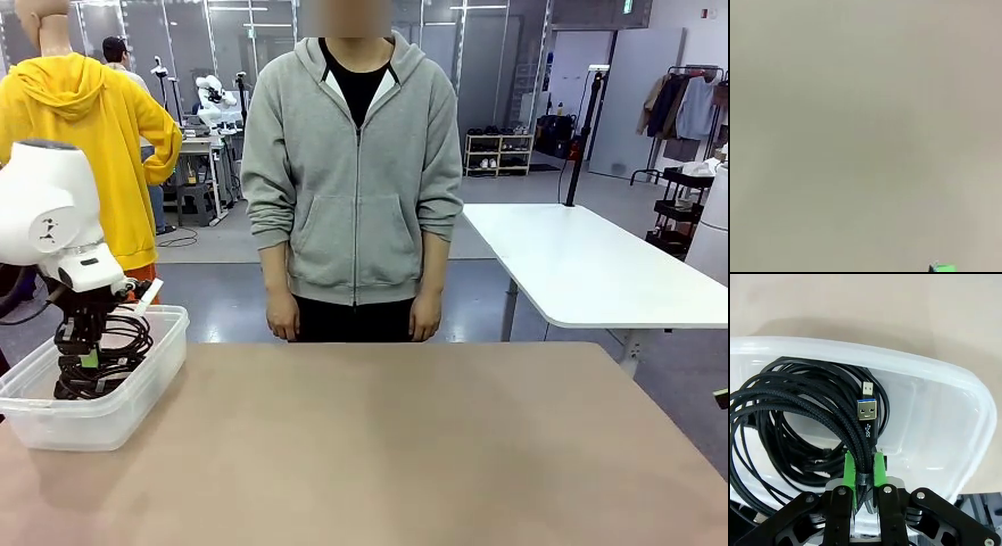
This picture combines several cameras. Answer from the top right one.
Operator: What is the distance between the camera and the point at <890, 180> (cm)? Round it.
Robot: 41 cm
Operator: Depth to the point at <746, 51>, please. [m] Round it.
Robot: 0.47 m
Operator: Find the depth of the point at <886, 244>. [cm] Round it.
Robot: 38 cm
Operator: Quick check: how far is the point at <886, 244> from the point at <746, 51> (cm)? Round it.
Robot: 24 cm
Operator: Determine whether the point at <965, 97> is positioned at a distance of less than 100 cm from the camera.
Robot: yes
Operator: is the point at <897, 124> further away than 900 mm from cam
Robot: no
